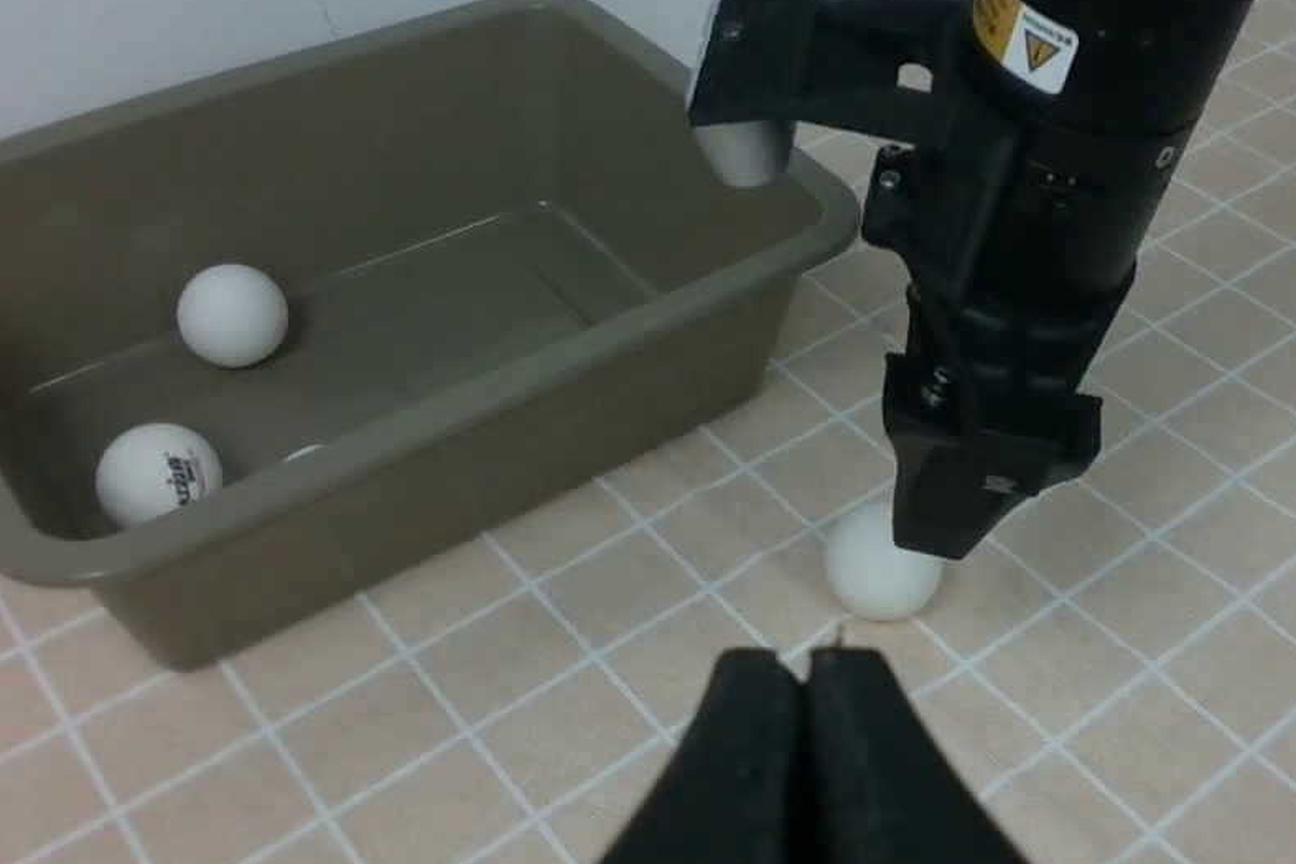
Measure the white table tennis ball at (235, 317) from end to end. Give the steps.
Actual size ≈ 4.1 cm
Edges: (183, 291), (281, 340)
Apparent size = √((281 - 183)² + (340 - 291)²) = 110 px
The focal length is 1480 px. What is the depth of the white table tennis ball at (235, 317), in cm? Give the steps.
Depth = focal length × actual size / apparent size = 1480 × 4.1 / 110 = 55.2 cm
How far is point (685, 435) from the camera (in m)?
0.586
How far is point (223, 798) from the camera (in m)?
0.454
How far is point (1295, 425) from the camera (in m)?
0.610
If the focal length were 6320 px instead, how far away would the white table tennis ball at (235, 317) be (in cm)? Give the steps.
Depth = focal length × actual size / apparent size = 6320 × 4.1 / 110 = 235.6 cm
